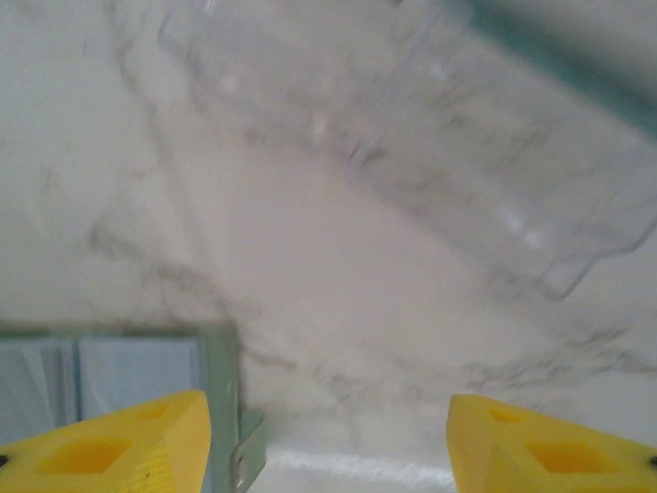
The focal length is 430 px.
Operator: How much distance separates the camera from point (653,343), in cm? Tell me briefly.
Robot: 18.8 cm, roughly.
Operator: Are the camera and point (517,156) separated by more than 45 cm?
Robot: No
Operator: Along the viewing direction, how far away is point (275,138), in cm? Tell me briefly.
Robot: About 20.7 cm from the camera.
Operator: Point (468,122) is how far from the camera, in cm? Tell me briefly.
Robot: It's roughly 19.6 cm from the lens.
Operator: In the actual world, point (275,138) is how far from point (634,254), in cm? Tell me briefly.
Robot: I get 17.0 cm.
